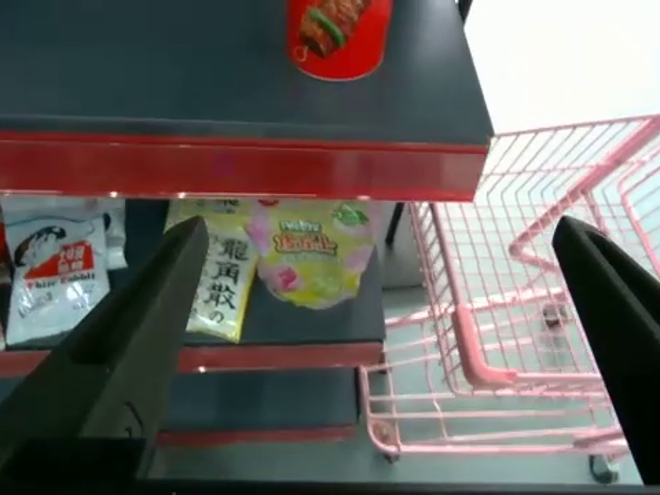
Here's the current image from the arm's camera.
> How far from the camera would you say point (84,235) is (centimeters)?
It's roughly 64.1 cm from the lens.
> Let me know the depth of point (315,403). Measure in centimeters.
Close to 97.9 cm.
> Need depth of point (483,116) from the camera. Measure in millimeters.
Roughly 289 mm from the viewpoint.
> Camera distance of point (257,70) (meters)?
Estimated at 0.296 m.
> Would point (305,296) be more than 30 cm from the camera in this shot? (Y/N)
Y
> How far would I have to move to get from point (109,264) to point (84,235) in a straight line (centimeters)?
The distance is about 5.2 cm.
